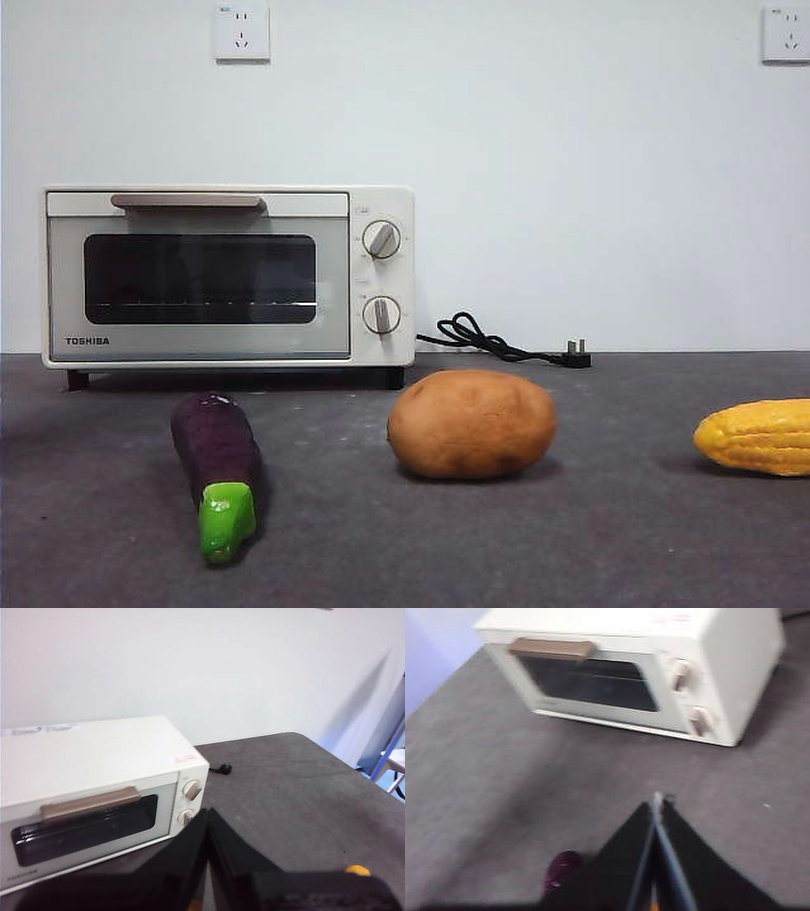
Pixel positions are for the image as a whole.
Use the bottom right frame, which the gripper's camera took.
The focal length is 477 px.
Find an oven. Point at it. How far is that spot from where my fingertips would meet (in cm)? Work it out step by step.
Where the fingertips would meet: at (656, 812), depth ~ 13.4 cm
Oven: at (639, 644), depth ~ 53.3 cm
Ahead = object depth - fingertip depth = 53.3 - 13.4 = 39.9 cm
Right of the fingertips ~ -2.0 cm
Down from the fingertips ~ -11.1 cm
Straight-line distance = sqrt(ahead**2 + right**2 + down**2) = sqrt(39.9**2 + (-2.0)**2 + (-11.1)**2) = 41.5 cm
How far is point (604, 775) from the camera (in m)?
0.671
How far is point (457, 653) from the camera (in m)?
1.531
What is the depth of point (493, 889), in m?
0.598
